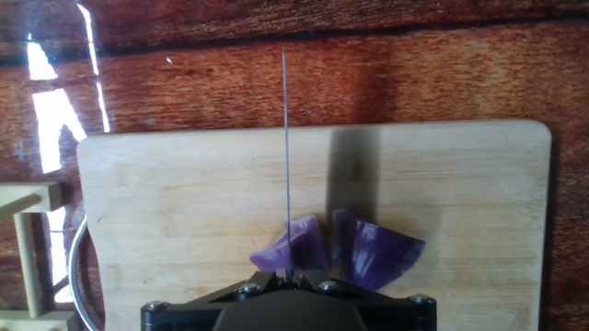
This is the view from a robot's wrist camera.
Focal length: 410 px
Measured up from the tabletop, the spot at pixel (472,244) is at 1.7 centimetres.
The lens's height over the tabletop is 30.9 centimetres.
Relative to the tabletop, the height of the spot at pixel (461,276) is 1.7 centimetres.
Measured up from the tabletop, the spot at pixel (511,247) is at 1.7 centimetres.
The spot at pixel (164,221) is 1.7 centimetres above the tabletop.
